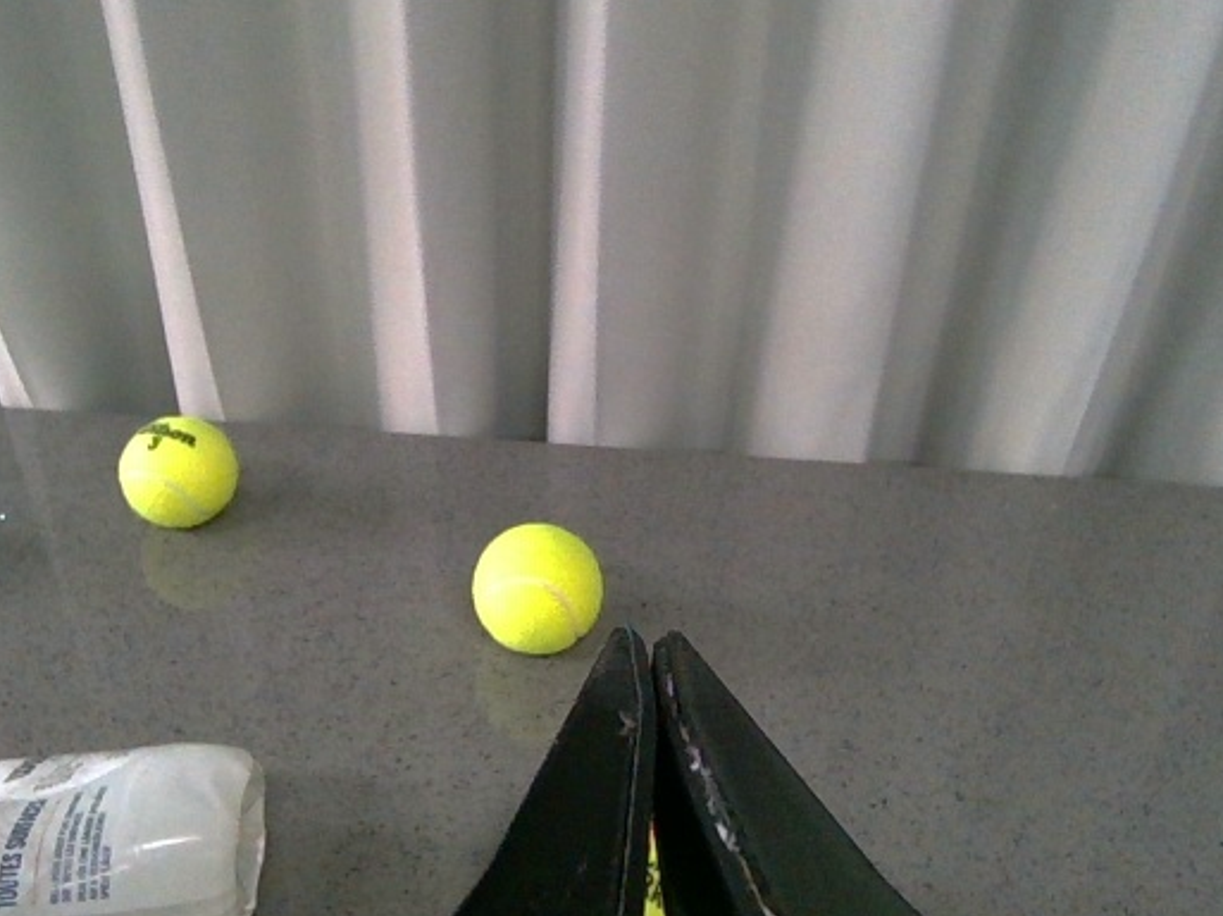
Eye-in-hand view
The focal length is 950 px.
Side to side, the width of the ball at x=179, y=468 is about 67 mm.
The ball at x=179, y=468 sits 561 mm from the camera.
